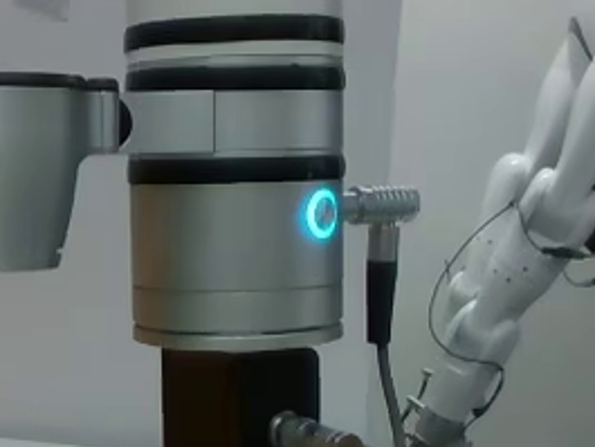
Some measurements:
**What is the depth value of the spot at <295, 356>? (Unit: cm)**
35.0cm

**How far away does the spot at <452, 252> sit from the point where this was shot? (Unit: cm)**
256.3cm

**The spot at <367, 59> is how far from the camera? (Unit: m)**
0.796m

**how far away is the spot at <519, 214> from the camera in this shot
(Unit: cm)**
194.0cm

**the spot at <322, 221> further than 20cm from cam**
yes

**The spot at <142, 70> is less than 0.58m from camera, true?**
yes

